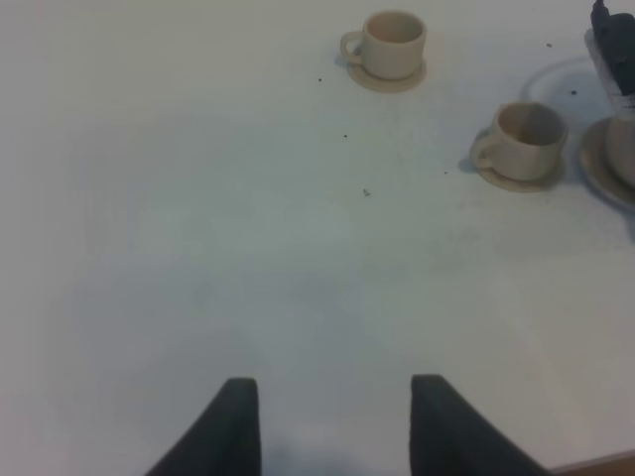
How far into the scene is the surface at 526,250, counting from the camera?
43.2 centimetres.
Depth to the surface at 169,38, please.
60.4 centimetres.
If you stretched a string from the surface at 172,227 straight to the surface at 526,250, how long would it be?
25.6 centimetres.
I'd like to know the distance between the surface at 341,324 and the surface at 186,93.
27.7 centimetres.
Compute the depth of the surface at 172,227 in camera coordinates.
44.2 centimetres.
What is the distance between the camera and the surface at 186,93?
54.6 centimetres.
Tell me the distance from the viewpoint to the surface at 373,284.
41.1 centimetres.
